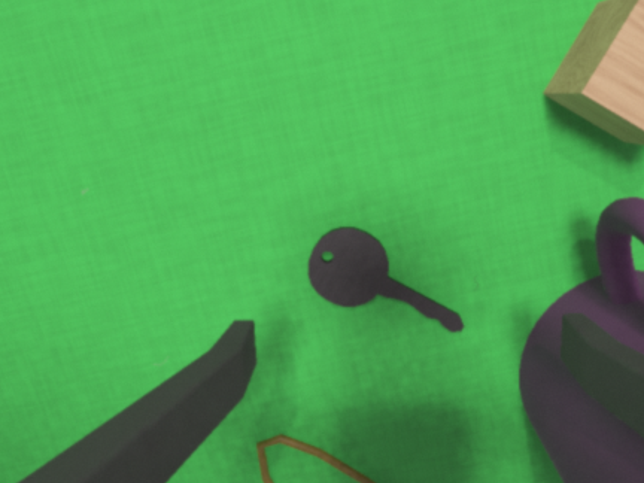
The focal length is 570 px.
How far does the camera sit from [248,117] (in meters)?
0.18

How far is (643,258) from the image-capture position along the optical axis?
7.42 inches

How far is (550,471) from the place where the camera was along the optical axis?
8.27 inches

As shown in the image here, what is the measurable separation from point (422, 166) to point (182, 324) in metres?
0.10

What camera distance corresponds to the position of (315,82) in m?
0.18

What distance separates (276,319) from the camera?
20.1cm

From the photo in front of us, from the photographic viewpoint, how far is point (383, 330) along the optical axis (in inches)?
7.86

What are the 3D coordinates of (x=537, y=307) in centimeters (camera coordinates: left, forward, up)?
(-7.5, 19.5, -2.3)

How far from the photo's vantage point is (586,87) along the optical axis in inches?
5.73

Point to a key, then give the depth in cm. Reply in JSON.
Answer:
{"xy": [365, 276], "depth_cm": 19.1}

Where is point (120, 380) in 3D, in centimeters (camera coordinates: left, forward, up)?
(7.0, 20.9, -4.9)

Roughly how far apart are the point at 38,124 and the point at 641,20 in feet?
0.60

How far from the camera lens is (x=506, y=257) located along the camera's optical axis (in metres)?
0.19
